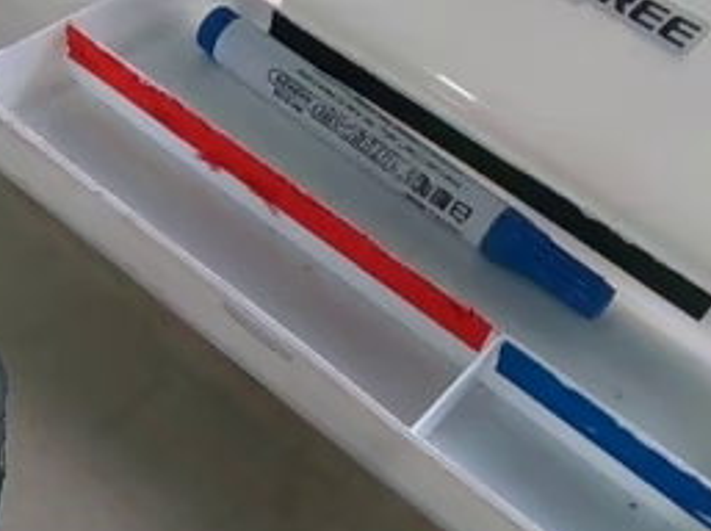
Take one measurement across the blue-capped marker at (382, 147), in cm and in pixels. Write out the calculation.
True size ≈ 13.0 cm
Opposite edges: (203, 19), (608, 309)
Size in the image = sqrt((608 - 203)^2 + (309 - 19)^2) = 498 px
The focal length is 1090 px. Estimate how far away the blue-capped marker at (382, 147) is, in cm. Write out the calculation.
Distance from the camera = focal length * true size / size in the image = 1090 * 13.0 / 498 = 28.5 cm
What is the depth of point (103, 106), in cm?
27.9
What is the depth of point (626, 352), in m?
0.247
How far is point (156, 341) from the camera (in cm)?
23.3
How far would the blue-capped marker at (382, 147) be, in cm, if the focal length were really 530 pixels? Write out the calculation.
Distance from the camera = focal length * true size / size in the image = 530 * 13.0 / 498 = 13.8 cm
